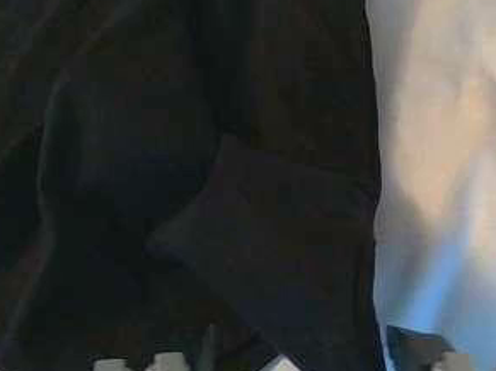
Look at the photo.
The T-shirt located at (127, 123) lies at roughly 325 mm from the camera.
The point at (65, 193) lies at roughly 323 mm from the camera.
The point at (46, 171) lies at roughly 332 mm from the camera.
The point at (411, 29) lies at roughly 325 mm from the camera.
The point at (268, 205) lies at roughly 260 mm from the camera.
The point at (234, 211) lies at roughly 262 mm from the camera.
A string stretched from the point at (411, 29) to the T-shirt located at (127, 123) would measure 146 mm.
